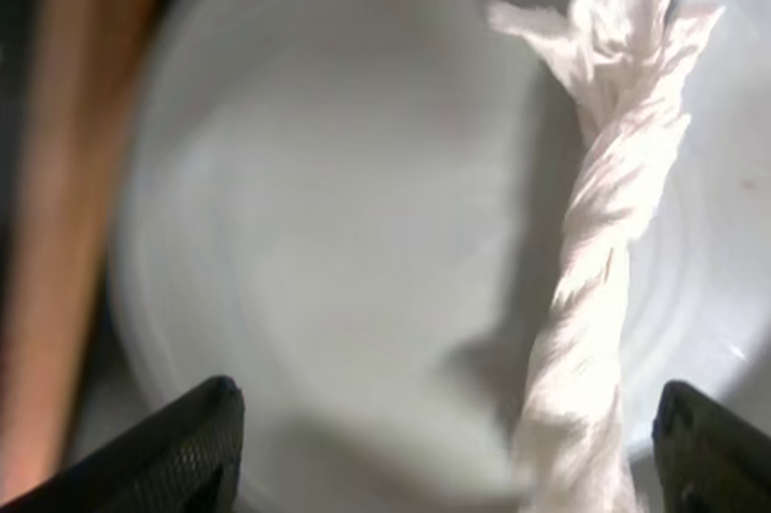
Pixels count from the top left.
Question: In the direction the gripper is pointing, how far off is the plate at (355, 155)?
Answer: about 8.5 cm

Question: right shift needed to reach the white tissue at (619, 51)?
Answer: yep

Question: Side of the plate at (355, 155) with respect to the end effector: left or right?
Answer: left

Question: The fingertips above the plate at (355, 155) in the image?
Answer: nope

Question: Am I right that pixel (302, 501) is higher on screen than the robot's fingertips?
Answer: nope

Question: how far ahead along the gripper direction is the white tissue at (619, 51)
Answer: about 7.9 cm

